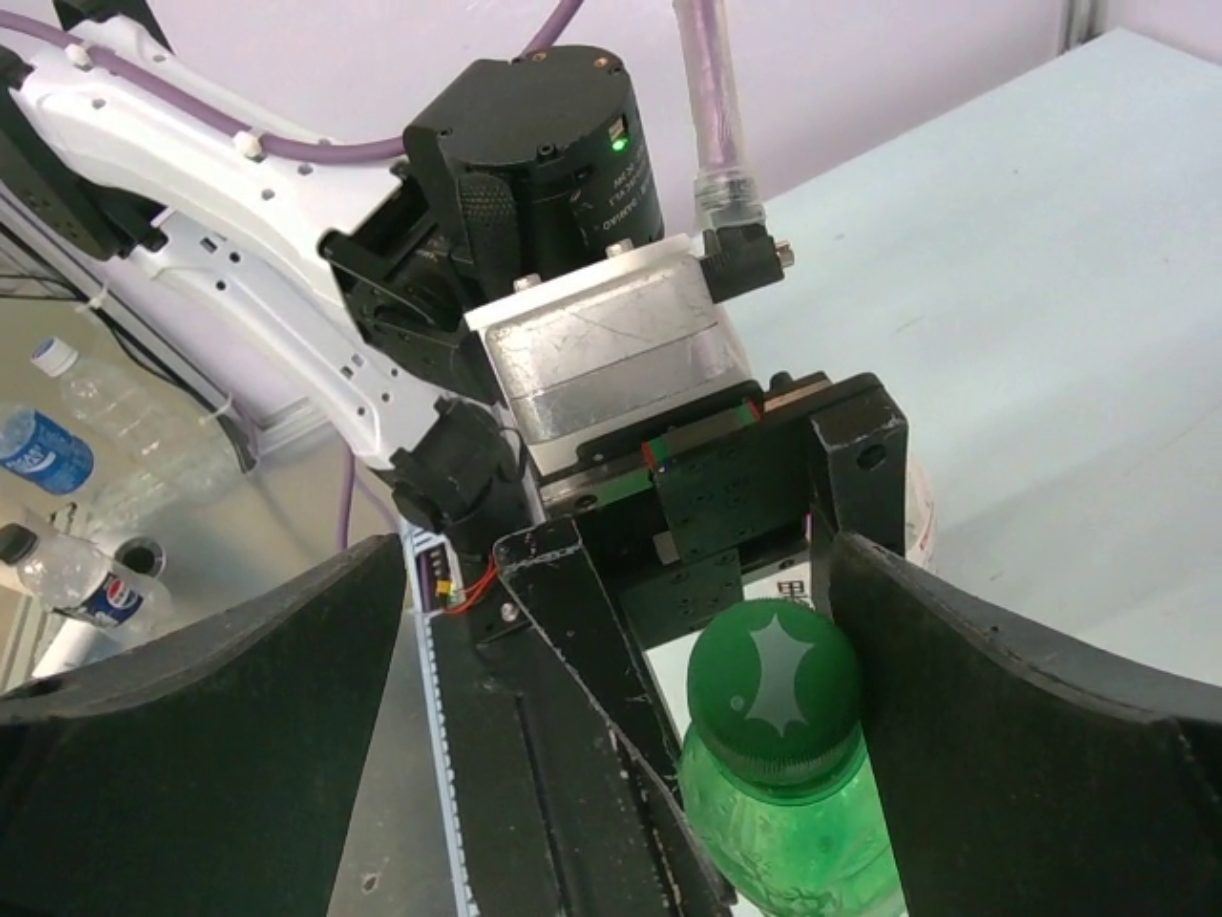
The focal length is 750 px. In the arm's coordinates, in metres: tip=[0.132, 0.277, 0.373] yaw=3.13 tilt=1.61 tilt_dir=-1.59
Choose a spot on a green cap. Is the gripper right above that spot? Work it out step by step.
Green cap: at (774, 677)
Going straight down, the gripper lands at: (829, 906)
Error right in the image ~ 0.027 m (as if seen from straight overhead; perspective puts the point's pixel left of the landing spot)
Error up in the image ~ -0.030 m (as if seen from straight overhead; perspective puts the point's pixel above the landing spot)
Image right, in the arm's axes = (cos(yaw), sin(yaw)) = (cos(3.13), sin(3.13)) = (-1.000, 0.012)
Image up, in the arm's axes = (-sin(yaw), cos(yaw)) = (-0.012, -1.000)
Move = error right * image right + error up * image up = 0.027 * (-1.000, 0.012) + (-0.030) * (-0.012, -1.000) = (-0.027, 0.030) m
Goal = tip + move = (0.132, 0.277) + (-0.027, 0.030) = (0.105, 0.307) m
Distance to move = sqrt((-0.027)**2 + 0.030**2) = 0.040 m
Lined up (within 0.02 m)? 0.040 >= 0.02, so no
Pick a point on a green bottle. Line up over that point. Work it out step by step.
Green bottle: at (778, 788)
Going straight down, the gripper lands at: (829, 906)
Error right in the image ~ 0.023 m (as if seen from straight overhead; perspective puts the point's pixel left of the landing spot)
Error up in the image ~ -0.043 m (as if seen from straight overhead; perspective puts the point's pixel above the landing spot)
Image right, in the arm's axes = (cos(yaw), sin(yaw)) = (cos(3.13), sin(3.13)) = (-1.000, 0.012)
Image up, in the arm's axes = (-sin(yaw), cos(yaw)) = (-0.012, -1.000)
Move = error right * image right + error up * image up = 0.023 * (-1.000, 0.012) + (-0.043) * (-0.012, -1.000) = (-0.022, 0.043) m
Goal = tip + move = (0.132, 0.277) + (-0.022, 0.043) = (0.110, 0.320) m
Distance to move = sqrt((-0.022)**2 + 0.043**2) = 0.048 m
Already lined up (within 0.02 m)? 0.048 >= 0.02, so no
